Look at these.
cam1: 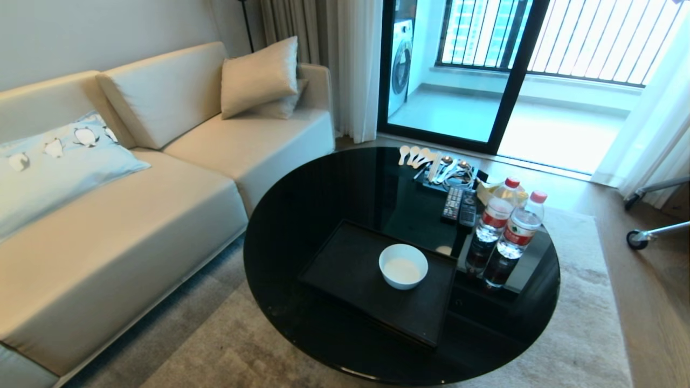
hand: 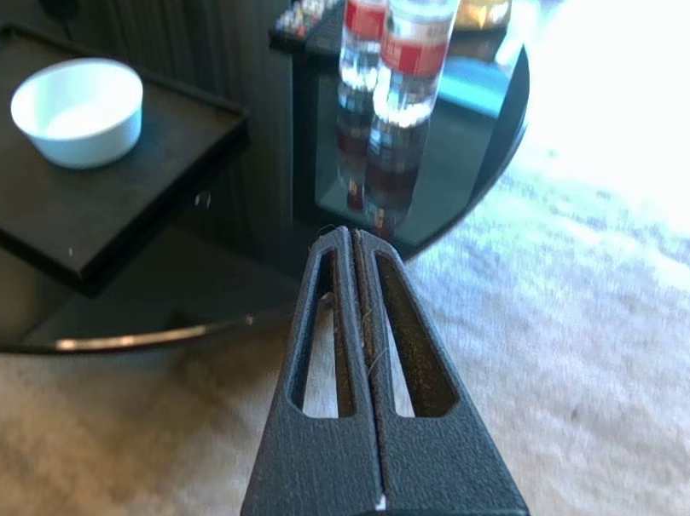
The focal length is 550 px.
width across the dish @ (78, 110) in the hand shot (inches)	4.8
